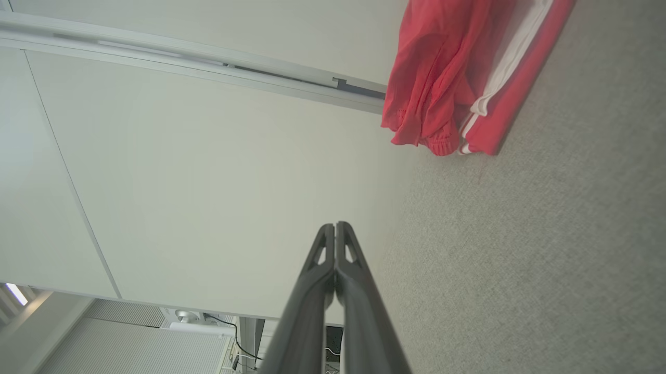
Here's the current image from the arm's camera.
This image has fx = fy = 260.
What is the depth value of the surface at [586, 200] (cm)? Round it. ~13 centimetres
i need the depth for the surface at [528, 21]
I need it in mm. ~168 millimetres
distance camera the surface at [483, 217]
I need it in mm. ~202 millimetres
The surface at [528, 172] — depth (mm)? ~165 millimetres
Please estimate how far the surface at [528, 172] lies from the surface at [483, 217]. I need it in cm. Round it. ~5 centimetres
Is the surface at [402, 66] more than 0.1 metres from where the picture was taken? Yes
